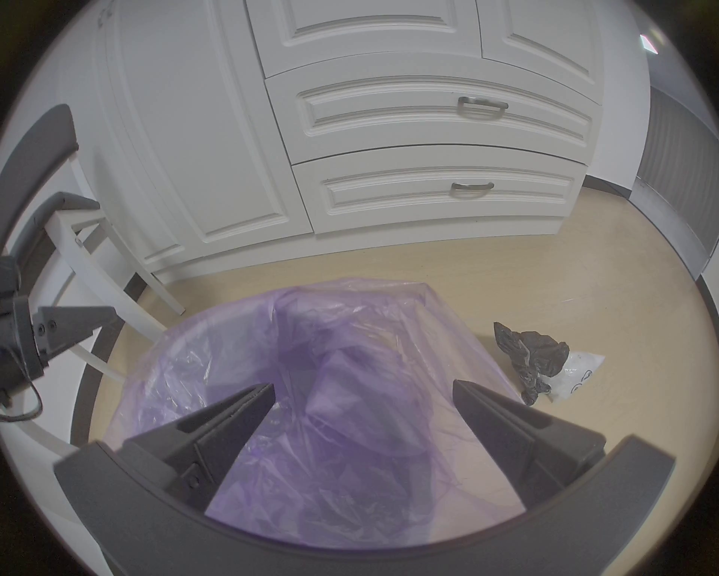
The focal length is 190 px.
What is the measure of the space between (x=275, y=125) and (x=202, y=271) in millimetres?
571

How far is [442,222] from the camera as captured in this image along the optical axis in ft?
1.56

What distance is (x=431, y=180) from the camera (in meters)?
0.38

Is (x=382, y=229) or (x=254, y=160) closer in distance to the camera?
(x=254, y=160)

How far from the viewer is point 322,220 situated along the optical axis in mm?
462

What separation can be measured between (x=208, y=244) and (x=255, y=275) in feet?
0.60

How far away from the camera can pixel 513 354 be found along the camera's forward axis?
0.742 ft

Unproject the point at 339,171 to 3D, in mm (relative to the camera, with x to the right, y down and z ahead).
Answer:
(-43, -245, 372)

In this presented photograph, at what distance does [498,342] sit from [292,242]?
20.61 inches

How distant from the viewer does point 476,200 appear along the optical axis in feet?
1.35

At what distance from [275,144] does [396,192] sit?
279 millimetres

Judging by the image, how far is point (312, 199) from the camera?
418 mm

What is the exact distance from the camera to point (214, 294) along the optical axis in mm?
528

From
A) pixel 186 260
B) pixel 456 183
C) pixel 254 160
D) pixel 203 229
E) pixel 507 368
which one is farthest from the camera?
pixel 186 260

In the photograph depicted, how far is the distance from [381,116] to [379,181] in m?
0.14

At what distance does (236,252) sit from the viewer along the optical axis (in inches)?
21.10

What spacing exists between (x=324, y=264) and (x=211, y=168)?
0.38 meters

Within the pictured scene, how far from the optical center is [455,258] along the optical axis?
47.2cm

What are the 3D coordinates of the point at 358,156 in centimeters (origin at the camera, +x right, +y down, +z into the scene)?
(-0.2, -26.6, 34.6)

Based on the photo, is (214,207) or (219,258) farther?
(219,258)

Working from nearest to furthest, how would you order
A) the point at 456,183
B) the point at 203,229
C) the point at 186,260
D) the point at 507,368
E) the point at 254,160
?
1. the point at 507,368
2. the point at 254,160
3. the point at 456,183
4. the point at 203,229
5. the point at 186,260

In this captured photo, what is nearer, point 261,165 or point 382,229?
point 261,165

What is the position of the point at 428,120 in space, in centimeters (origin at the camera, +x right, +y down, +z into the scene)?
(13.2, -31.9, 28.5)
